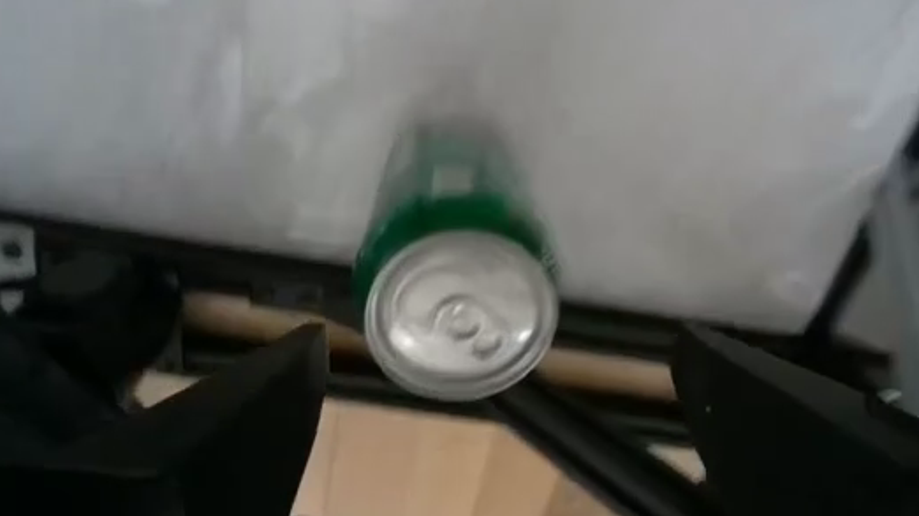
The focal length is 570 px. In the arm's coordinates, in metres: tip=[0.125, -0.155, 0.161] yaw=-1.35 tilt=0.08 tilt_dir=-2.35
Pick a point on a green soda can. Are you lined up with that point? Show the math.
Green soda can: pixel (456, 266)
Where the gripper would land: (474, 247)
Offset right in the picture ≈ -0.005 m
Offset up in the picture ≈ -0.006 m
Picture right, in the arm's axes = (cos(yaw), sin(yaw)) = (cos(-1.35), sin(-1.35)) = (0.219, -0.976)
Picture up, in the arm's axes = (-sin(yaw), cos(yaw)) = (0.976, 0.219)
Move = offset right * picture right + offset up * picture up = -0.005 * (0.219, -0.976) + (-0.006) * (0.976, 0.219) = (-0.007, 0.004) m
Goal = tip + move = (0.125, -0.155) + (-0.007, 0.004) = (0.118, -0.151) m
Length of the move = sqrt((-0.007)^2 + 0.004^2) = 0.008 m
Lined up (within 0.02 m)? 0.008 < 0.02, so yes
